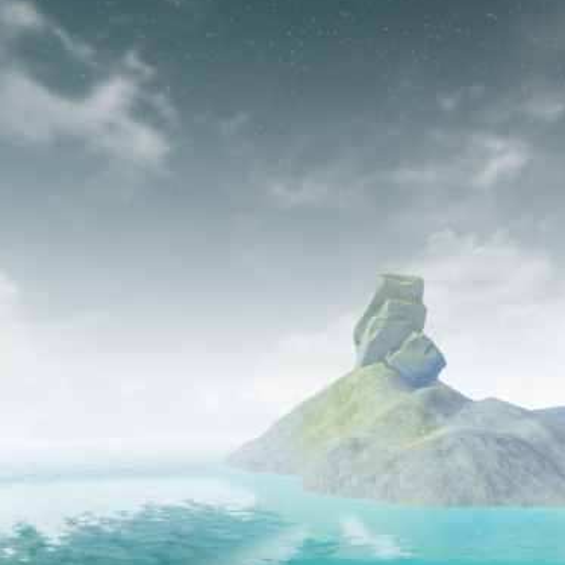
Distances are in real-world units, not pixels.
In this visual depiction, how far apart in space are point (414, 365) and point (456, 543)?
111ft

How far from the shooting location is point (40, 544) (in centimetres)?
4773

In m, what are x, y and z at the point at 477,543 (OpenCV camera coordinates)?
(10.61, 14.42, 26.59)

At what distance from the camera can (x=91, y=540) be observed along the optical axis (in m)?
49.2

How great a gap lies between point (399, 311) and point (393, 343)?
4844 millimetres

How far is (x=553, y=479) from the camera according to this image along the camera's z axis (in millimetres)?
31895

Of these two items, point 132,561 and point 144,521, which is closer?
point 132,561

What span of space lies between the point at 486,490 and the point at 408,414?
11.2 metres

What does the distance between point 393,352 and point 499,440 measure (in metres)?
29.5

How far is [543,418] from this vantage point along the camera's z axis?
41.2 metres

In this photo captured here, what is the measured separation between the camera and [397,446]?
121 ft

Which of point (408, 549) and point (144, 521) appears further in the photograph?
point (144, 521)

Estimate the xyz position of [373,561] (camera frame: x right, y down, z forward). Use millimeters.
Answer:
(4831, 15212, 25846)

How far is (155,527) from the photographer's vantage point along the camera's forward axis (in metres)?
48.5

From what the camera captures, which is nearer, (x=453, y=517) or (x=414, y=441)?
(x=453, y=517)

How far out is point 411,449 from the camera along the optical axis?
35.4m

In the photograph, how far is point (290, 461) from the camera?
2097 inches

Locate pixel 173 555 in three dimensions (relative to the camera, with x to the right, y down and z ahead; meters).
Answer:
(-9.12, 22.72, 38.51)

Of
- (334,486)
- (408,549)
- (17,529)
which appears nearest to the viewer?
(408,549)

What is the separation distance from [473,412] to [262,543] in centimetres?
2041

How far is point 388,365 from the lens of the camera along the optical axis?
60888 millimetres

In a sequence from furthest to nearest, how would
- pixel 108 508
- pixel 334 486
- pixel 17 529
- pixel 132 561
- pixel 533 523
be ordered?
pixel 108 508 > pixel 17 529 > pixel 132 561 > pixel 334 486 > pixel 533 523

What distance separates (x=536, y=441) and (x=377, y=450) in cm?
1184
